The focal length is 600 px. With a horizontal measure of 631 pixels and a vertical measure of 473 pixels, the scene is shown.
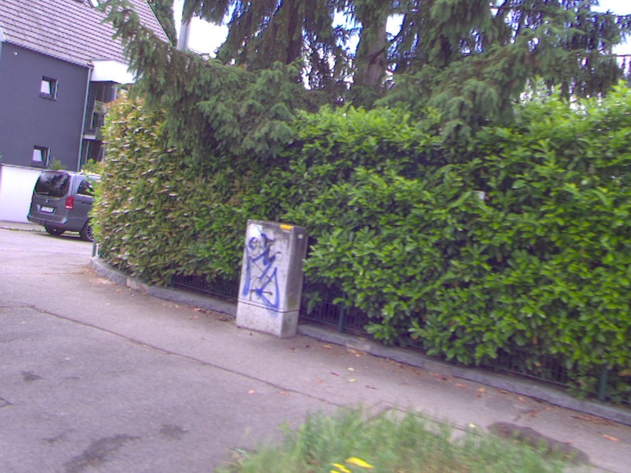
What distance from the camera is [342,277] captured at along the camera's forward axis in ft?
19.8

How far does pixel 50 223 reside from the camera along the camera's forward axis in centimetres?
1696

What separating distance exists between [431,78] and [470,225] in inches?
66.8

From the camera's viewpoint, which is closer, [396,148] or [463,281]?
[463,281]

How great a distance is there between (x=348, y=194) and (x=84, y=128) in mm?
23179

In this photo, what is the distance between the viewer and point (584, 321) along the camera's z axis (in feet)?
16.0

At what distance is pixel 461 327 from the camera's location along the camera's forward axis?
18.1 feet

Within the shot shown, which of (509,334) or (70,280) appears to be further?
(70,280)

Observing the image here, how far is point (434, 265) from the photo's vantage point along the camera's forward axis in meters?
5.60

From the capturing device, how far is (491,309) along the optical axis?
545 cm

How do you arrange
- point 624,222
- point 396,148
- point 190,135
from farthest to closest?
1. point 190,135
2. point 396,148
3. point 624,222

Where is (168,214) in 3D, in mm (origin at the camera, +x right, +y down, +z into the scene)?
(-1832, -266, 7528)

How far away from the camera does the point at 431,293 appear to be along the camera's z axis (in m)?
5.67

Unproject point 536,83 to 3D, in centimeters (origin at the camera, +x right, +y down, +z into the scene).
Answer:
(200, -133, 535)

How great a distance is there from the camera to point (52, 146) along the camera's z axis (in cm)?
2522

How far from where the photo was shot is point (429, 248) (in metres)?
5.60

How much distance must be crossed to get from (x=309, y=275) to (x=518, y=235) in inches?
84.3

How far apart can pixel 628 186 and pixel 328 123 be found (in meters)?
2.98

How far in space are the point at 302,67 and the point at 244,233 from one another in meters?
1.90

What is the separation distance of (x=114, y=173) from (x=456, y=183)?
504 centimetres

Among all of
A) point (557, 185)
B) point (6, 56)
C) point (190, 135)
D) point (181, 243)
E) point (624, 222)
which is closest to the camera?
point (624, 222)

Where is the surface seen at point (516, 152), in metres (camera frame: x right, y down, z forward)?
(1.77, -0.71, 5.24)

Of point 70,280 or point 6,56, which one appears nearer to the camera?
point 70,280
